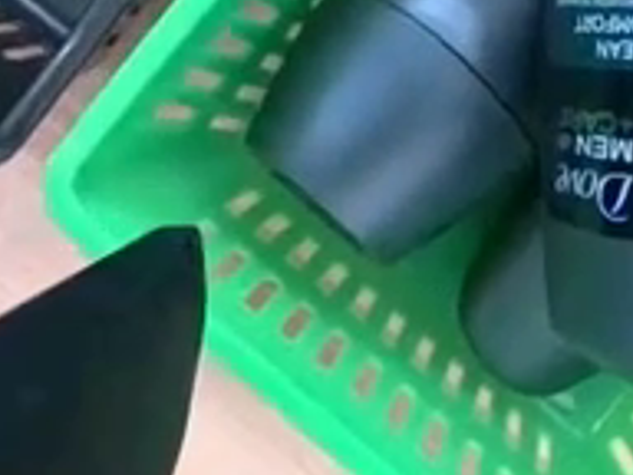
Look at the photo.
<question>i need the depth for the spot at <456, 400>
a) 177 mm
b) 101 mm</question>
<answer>a</answer>
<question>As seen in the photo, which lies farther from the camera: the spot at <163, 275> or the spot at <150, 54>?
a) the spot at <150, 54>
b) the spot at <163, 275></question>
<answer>a</answer>
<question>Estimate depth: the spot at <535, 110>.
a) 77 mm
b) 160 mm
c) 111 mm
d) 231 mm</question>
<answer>b</answer>
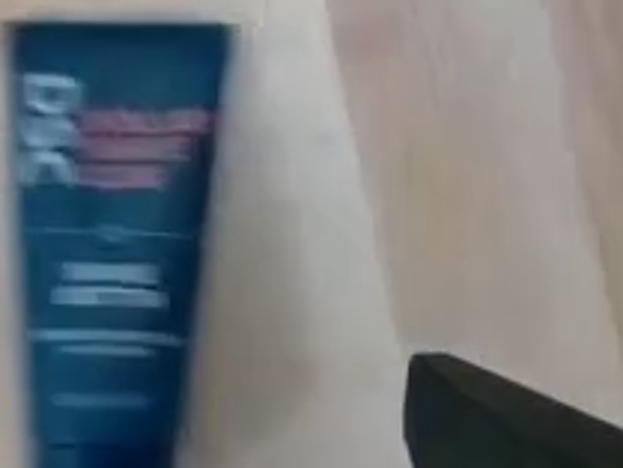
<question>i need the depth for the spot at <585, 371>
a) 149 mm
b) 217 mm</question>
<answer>b</answer>
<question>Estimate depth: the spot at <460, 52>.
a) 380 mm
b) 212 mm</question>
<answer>b</answer>
